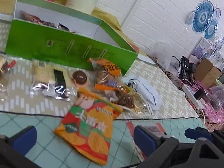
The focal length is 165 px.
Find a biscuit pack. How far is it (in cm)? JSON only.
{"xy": [52, 82], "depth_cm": 23.4}
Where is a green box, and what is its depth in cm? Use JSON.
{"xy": [68, 47], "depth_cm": 28.4}
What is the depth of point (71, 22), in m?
0.461
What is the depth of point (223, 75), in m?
1.911
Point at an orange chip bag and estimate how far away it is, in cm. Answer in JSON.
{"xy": [89, 128], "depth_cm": 20.3}
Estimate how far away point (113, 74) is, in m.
0.297
